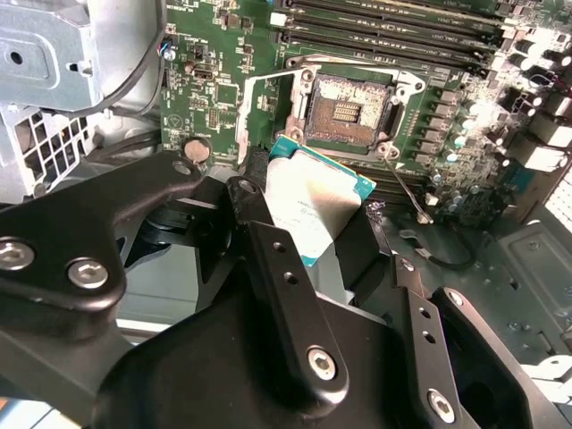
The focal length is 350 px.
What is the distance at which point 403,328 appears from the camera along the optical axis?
0.281 ft

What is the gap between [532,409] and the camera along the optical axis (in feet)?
0.26

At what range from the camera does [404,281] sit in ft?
0.35

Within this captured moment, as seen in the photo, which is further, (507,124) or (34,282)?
(507,124)

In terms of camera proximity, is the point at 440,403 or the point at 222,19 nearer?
the point at 440,403

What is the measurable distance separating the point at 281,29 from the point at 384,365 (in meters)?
0.22

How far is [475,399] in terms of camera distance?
3.58 inches

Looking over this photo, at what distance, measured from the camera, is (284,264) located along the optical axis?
8.2 cm

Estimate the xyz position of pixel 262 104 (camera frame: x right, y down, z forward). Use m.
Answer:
(-0.017, -0.083, 0.270)

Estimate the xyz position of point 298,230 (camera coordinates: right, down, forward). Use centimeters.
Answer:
(0.6, 0.7, 14.4)

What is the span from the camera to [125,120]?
0.980 feet

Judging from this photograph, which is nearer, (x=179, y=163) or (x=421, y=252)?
(x=179, y=163)

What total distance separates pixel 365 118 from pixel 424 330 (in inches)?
8.43

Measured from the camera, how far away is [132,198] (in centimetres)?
8.6

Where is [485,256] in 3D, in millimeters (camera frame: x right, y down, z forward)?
(166, 37, 289)

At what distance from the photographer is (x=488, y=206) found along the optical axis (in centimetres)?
31.8

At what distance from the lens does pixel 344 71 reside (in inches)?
9.93

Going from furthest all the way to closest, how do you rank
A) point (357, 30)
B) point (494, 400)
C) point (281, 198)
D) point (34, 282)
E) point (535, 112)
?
point (535, 112)
point (357, 30)
point (281, 198)
point (494, 400)
point (34, 282)

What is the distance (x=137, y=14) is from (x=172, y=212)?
20.8 cm

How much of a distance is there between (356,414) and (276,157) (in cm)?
9.7

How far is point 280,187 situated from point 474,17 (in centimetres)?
19.4

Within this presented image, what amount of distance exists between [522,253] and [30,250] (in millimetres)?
302

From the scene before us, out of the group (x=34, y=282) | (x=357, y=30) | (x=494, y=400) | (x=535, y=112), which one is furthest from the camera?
(x=535, y=112)
